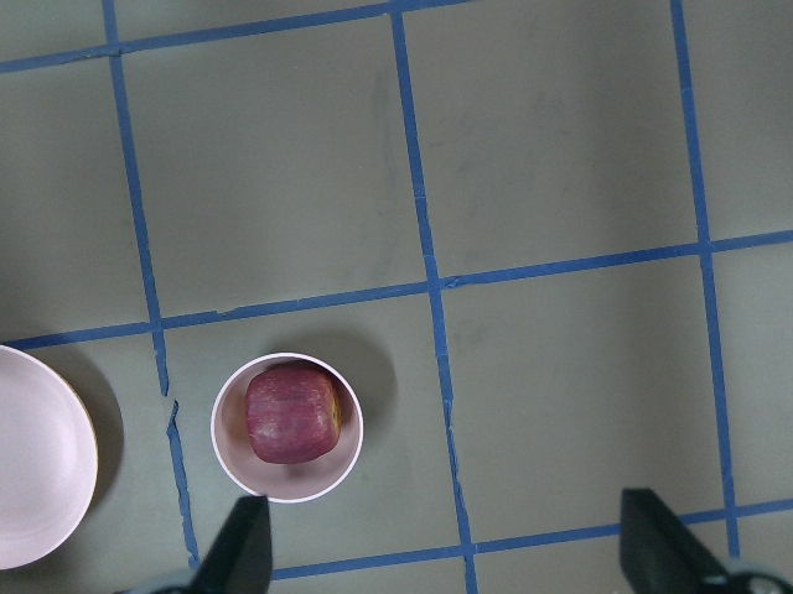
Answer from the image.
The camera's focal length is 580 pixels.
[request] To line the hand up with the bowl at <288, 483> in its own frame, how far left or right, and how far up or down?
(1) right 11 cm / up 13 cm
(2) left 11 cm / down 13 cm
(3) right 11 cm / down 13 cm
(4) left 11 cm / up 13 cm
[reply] (2)
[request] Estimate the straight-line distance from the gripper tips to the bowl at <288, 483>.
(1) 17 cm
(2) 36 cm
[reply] (2)
